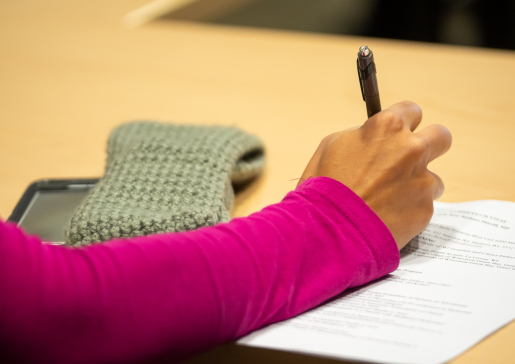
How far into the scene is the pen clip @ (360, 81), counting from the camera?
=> 567 millimetres.
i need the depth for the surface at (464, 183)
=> 658 millimetres.
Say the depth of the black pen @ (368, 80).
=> 559 millimetres.
